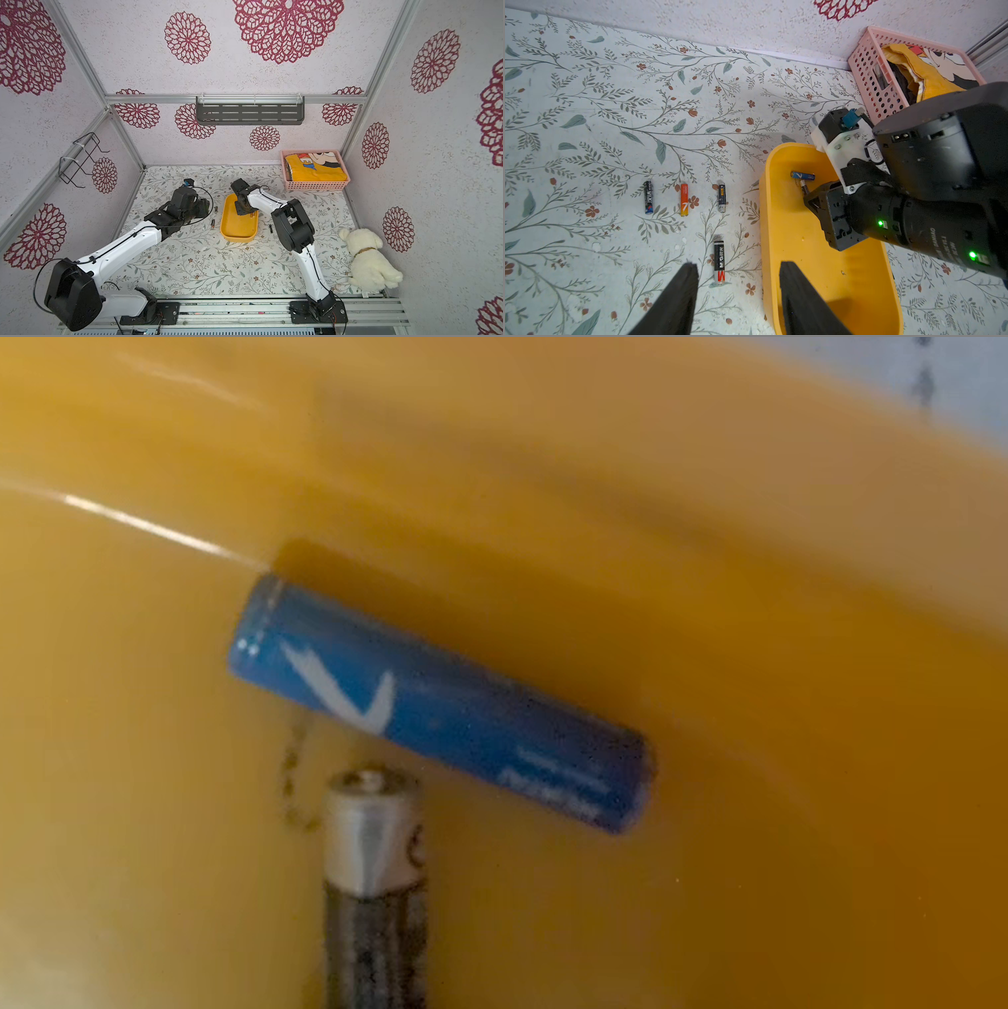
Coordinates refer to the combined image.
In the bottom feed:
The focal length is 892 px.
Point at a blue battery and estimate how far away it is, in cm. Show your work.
Position in the image: (442, 703)
Edges: (240, 620), (649, 796)
Size in the image = sqrt((649 - 240)^2 + (796 - 620)^2) = 445 px
Real size ≈ 4.4 cm
Distance = focal length * real size / size in the image = 892 * 4.4 / 445 = 8.8 cm
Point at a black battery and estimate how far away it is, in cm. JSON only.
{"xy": [376, 936], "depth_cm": 8.7}
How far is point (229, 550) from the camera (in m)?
0.096
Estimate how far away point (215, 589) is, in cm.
9.6
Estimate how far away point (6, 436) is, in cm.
9.2
